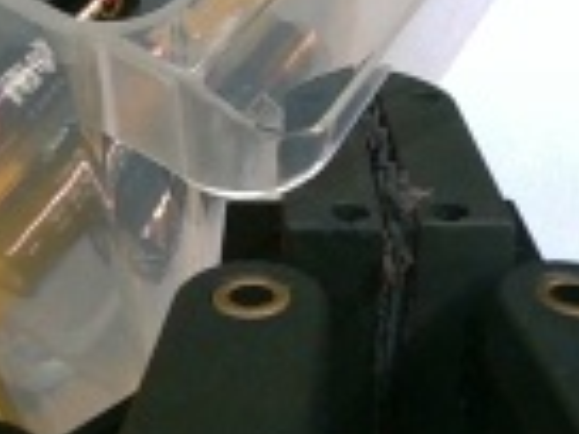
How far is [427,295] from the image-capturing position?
0.084 meters

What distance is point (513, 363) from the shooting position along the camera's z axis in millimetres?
73

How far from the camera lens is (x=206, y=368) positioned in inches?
2.67

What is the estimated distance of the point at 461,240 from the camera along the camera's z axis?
8.3 centimetres

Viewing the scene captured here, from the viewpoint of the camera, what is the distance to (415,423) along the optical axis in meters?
0.088

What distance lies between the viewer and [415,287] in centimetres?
8.4

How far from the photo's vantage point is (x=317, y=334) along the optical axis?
0.072 metres
